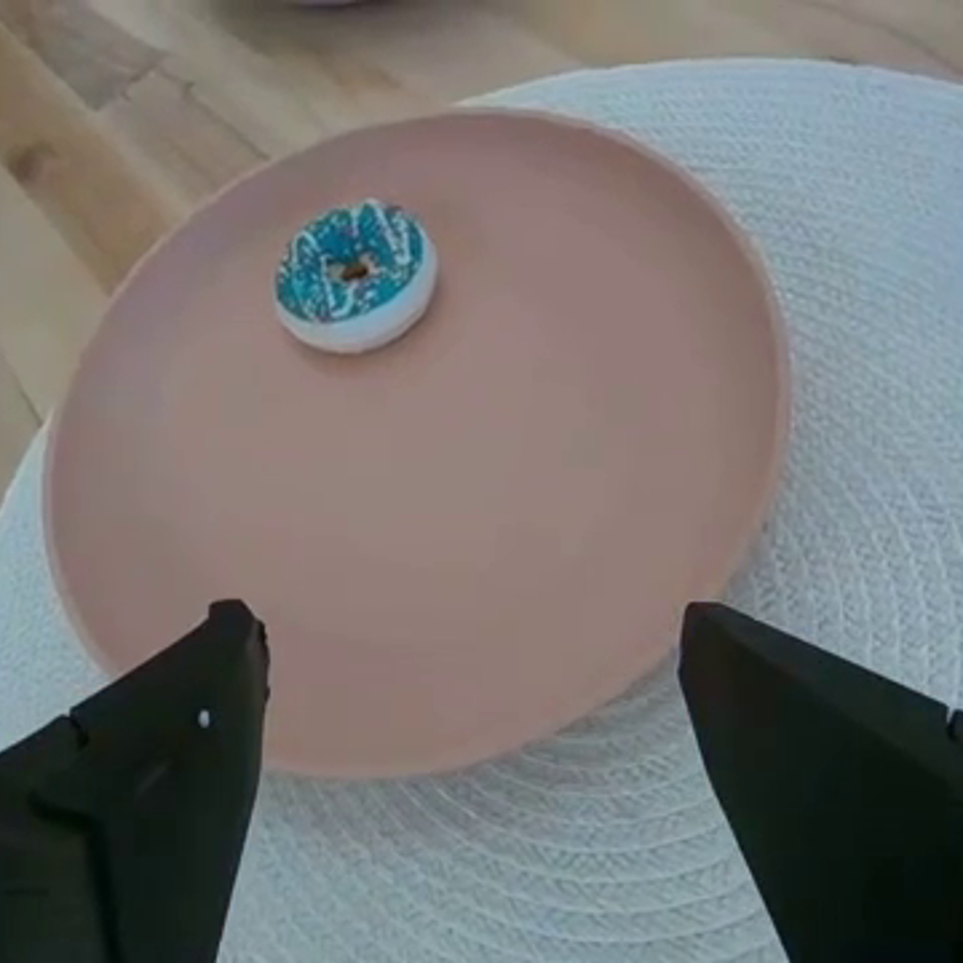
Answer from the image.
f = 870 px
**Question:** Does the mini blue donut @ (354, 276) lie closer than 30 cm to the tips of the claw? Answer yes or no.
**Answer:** Yes.

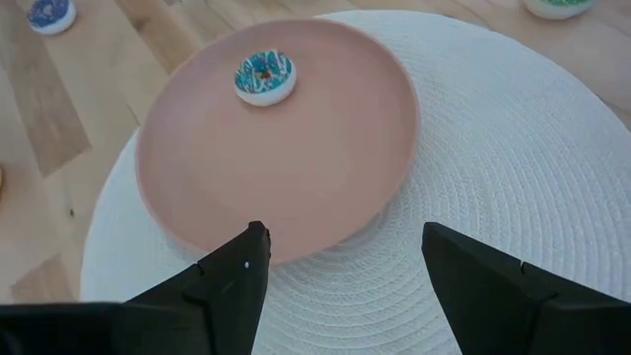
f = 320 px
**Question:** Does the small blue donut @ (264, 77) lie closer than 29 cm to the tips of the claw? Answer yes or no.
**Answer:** Yes.

